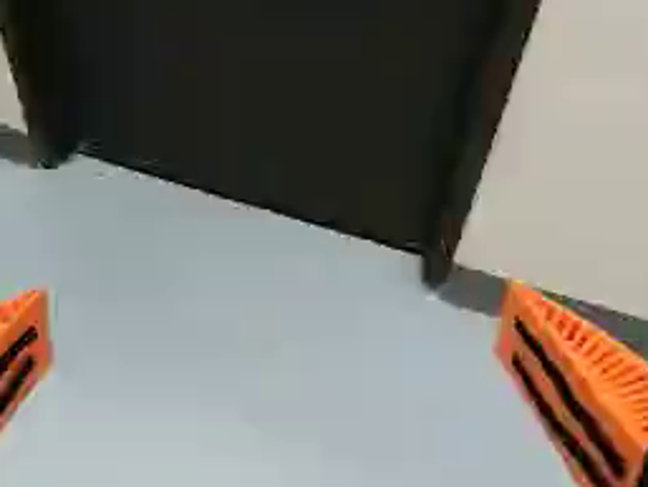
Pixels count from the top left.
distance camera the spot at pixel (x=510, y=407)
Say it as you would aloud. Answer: One hundred six centimetres
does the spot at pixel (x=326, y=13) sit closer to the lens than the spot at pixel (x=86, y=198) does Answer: Yes
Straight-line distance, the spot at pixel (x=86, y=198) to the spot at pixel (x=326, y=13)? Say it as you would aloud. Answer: Sixty-eight centimetres
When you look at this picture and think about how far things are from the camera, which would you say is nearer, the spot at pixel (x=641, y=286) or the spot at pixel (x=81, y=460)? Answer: The spot at pixel (x=81, y=460)
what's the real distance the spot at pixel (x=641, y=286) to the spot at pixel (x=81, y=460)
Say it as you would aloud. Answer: Ninety-four centimetres
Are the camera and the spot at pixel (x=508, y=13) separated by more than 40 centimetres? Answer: Yes
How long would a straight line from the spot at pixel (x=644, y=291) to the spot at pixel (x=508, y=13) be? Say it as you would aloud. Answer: Fifty-five centimetres
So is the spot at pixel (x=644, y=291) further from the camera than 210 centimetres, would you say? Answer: No
